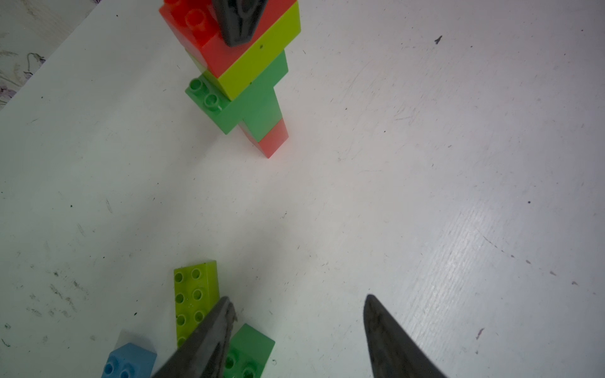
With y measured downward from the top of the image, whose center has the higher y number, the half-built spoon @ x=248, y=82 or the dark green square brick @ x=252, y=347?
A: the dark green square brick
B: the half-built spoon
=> A
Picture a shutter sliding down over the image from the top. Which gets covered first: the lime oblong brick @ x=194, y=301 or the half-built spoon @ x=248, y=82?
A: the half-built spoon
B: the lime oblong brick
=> A
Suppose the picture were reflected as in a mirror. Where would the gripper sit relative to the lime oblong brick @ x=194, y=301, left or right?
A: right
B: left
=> B
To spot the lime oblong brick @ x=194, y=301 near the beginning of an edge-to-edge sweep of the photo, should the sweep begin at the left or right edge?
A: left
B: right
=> A
